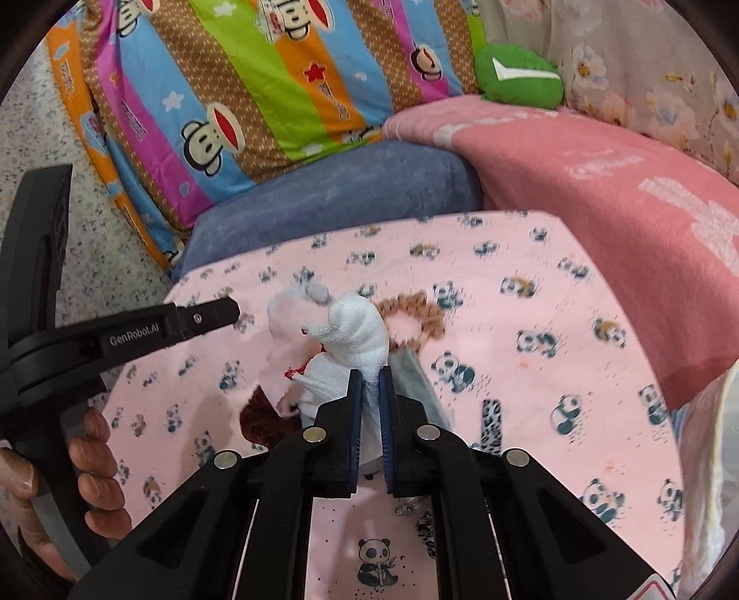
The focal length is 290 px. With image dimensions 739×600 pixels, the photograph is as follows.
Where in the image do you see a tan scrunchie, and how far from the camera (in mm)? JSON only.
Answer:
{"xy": [415, 314], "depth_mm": 246}

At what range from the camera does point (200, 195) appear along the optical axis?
0.70m

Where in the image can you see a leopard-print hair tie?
(492, 420)

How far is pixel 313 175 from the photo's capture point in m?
0.71

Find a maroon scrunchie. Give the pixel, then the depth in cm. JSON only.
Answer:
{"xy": [259, 420], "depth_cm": 18.9}

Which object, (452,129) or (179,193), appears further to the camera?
(179,193)

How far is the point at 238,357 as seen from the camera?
0.27 meters

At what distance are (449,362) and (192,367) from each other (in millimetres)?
277

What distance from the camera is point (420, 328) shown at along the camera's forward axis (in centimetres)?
23.7

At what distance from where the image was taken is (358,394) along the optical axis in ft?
0.32

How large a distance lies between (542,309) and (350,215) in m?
0.42

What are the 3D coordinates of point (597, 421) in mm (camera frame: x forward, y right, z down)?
(141, 156, 76)

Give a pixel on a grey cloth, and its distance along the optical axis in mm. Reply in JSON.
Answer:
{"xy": [410, 374], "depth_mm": 178}

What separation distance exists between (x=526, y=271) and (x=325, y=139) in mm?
767

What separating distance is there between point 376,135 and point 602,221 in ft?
2.55

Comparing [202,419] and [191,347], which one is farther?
[191,347]

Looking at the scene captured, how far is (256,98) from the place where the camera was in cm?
58.2

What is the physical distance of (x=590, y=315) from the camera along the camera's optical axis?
199mm

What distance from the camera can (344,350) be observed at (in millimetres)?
122

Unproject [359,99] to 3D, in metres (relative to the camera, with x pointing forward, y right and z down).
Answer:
(0.704, -0.036, -0.650)

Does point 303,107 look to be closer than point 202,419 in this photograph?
No
